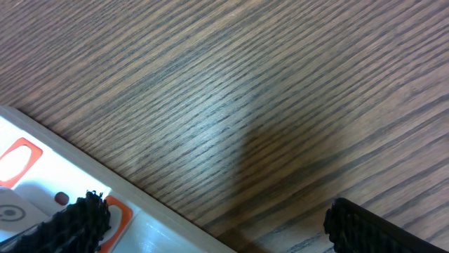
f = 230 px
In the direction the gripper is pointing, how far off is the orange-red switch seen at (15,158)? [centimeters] about 1.7 centimeters
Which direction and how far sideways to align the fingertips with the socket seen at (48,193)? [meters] 0.078 meters left
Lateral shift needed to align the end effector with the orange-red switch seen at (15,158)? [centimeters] 9.7 centimeters left
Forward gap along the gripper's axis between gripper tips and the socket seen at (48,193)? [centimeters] about 0.7 centimeters
